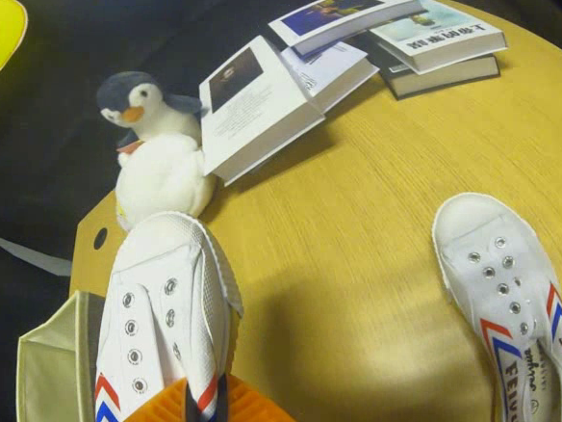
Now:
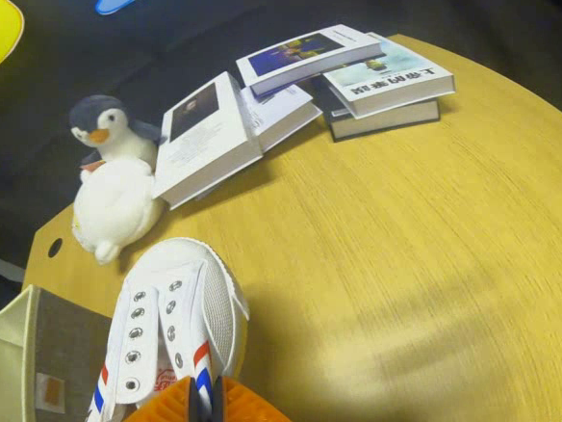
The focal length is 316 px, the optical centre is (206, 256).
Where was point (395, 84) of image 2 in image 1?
[450, 39]
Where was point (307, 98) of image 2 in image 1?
[360, 55]
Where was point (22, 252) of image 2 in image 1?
[68, 247]
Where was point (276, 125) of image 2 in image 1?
[332, 85]
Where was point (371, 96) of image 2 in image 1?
[429, 52]
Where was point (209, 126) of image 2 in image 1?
[256, 91]
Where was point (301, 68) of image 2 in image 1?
[344, 26]
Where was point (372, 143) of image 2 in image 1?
[439, 99]
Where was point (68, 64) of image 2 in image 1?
[85, 46]
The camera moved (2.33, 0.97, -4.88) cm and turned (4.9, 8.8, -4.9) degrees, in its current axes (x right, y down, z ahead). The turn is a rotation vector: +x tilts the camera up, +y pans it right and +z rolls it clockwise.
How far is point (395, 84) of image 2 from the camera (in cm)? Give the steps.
Match in image 1: (450, 39)
Lens distortion: too large to triangulate
Depth by eye ≈ 28.4 cm
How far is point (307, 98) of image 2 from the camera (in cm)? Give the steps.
Match in image 1: (360, 55)
Lens distortion: too large to triangulate
Depth by eye ≈ 36.1 cm
